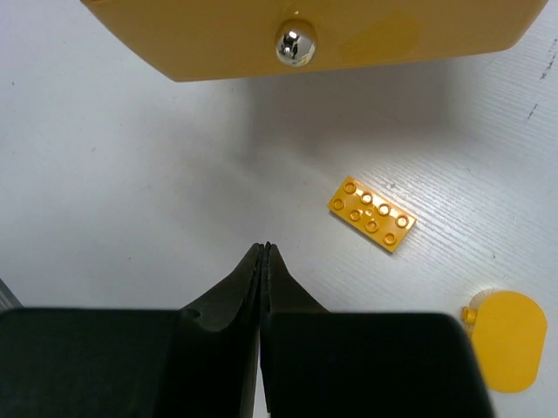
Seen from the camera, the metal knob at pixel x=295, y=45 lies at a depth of 17.2 cm.
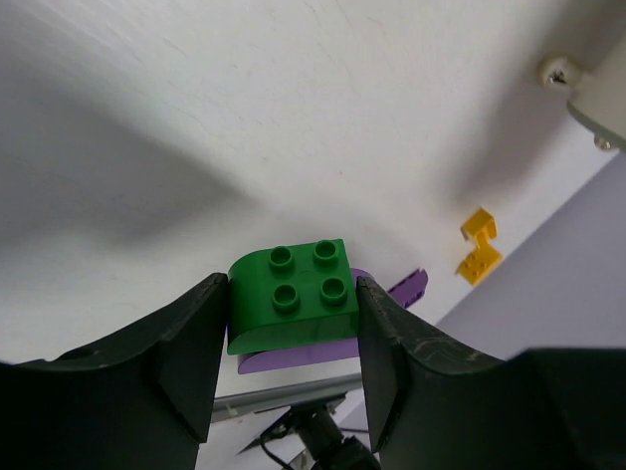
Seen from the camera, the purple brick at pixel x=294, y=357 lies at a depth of 15.1 cm.
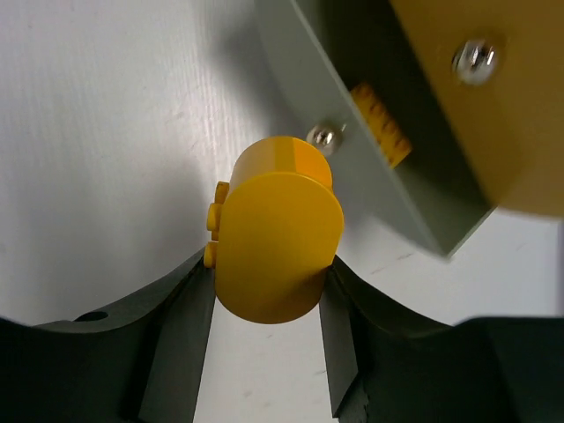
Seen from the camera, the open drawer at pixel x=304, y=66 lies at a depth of 19.9 cm.
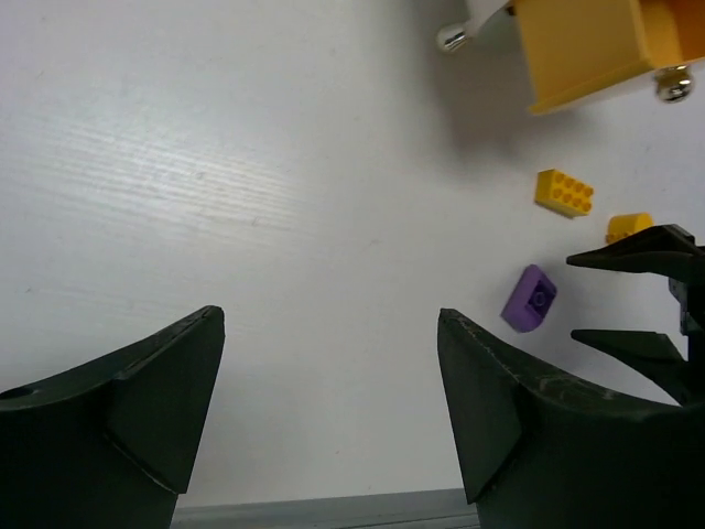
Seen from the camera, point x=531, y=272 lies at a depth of 42.8 cm.
